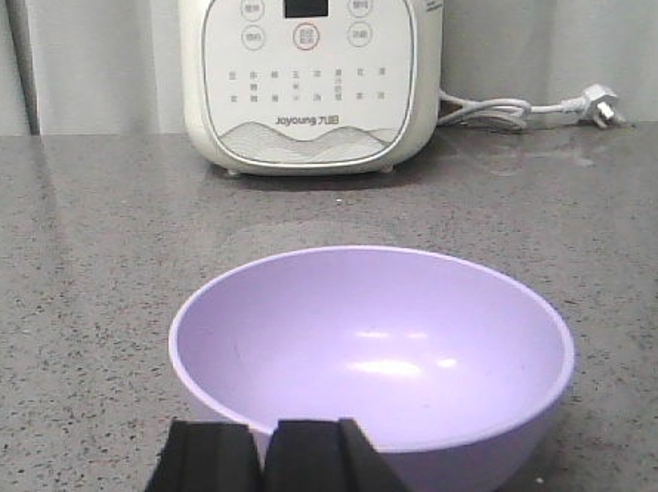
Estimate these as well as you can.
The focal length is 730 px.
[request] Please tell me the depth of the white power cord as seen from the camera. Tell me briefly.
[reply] Seen from the camera, the white power cord lies at a depth of 67.1 centimetres.
